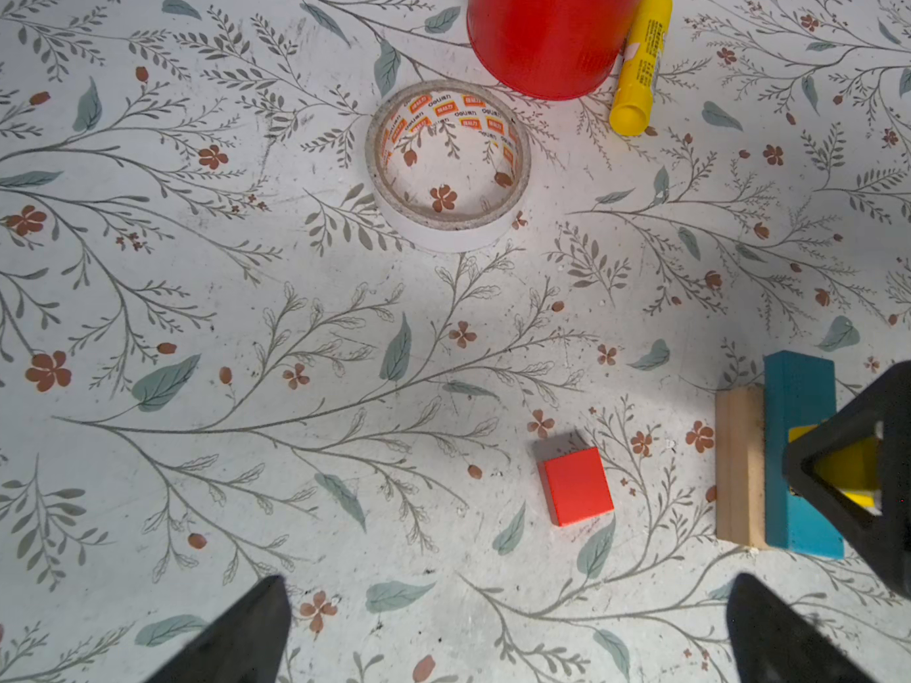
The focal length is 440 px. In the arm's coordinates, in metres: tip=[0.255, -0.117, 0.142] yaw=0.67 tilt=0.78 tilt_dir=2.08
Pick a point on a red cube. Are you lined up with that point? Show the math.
Red cube: pixel (574, 477)
Going straight down, the gripper lands at: (460, 541)
Error right in the picture ≈ 0.055 m
Error up in the picture ≈ 0.028 m
Picture right, in the arm's axes = (cos(yaw), sin(yaw)) = (cos(0.67), sin(0.67)) = (0.784, 0.621)
Picture up, in the arm's axes = (-sin(yaw), cos(yaw)) = (-0.621, 0.784)
Move = error right × picture right + error up × picture up = 0.055 × (0.784, 0.621) + 0.028 × (-0.621, 0.784) = (0.026, 0.056) m
New position = tip + move = (0.255, -0.117) + (0.026, 0.056) = (0.281, -0.061) m
Distance to move = √(0.026² + 0.056²) = 0.062 m
Lined up (within 0.02 m)? 0.062 ≥ 0.02, so no
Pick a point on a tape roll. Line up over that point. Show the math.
Tape roll: pixel (447, 141)
Going straight down, the gripper lands at: (460, 541)
Error right in the picture ≈ -0.014 m
Error up in the picture ≈ 0.216 m
Picture right, in the arm's axes = (cos(yaw), sin(yaw)) = (cos(0.67), sin(0.67)) = (0.784, 0.621)
Picture up, in the arm's axes = (-sin(yaw), cos(yaw)) = (-0.621, 0.784)
Move = error right × picture right + error up × picture up = -0.014 × (0.784, 0.621) + 0.216 × (-0.621, 0.784) = (-0.145, 0.161) m
New position = tip + move = (0.255, -0.117) + (-0.145, 0.161) = (0.110, 0.044) m
Distance to move = √((-0.145)² + 0.161²) = 0.217 m
Lined up before the move (within 0.02 m)? 0.217 ≥ 0.02, so no
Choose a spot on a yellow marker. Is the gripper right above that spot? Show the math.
Yellow marker: pixel (645, 45)
Going straight down, the gripper lands at: (460, 541)
Error right in the picture ≈ 0.109 m
Error up in the picture ≈ 0.280 m
Picture right, in the arm's axes = (cos(yaw), sin(yaw)) = (cos(0.67), sin(0.67)) = (0.784, 0.621)
Picture up, in the arm's axes = (-sin(yaw), cos(yaw)) = (-0.621, 0.784)
Move = error right × picture right + error up × picture up = 0.109 × (0.784, 0.621) + 0.280 × (-0.621, 0.784) = (-0.088, 0.287) m
New position = tip + move = (0.255, -0.117) + (-0.088, 0.287) = (0.167, 0.170) m
Distance to move = √((-0.088)² + 0.287²) = 0.300 m
Lined up (within 0.02 m)? 0.300 ≥ 0.02, so no
